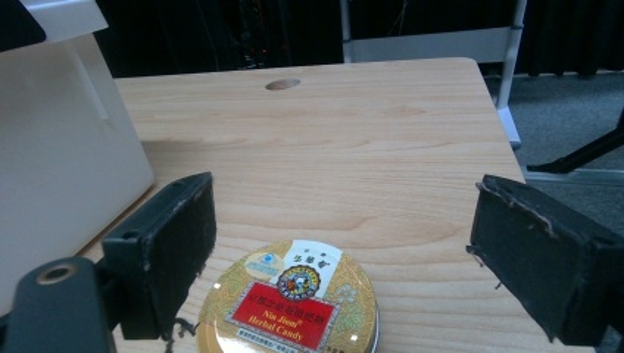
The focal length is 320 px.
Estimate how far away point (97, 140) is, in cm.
20.1
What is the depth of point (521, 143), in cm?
136.2
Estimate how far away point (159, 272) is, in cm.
6.7
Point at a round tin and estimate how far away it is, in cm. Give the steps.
Location: (289, 303)
Edge pixels: (208, 296), (373, 296)
Apparent span = 373 - 208 = 165 px
Physical span: about 6.7 cm
Depth = focal length * physical span / apparent span = 320 * 6.7 / 165 = 13.0 cm
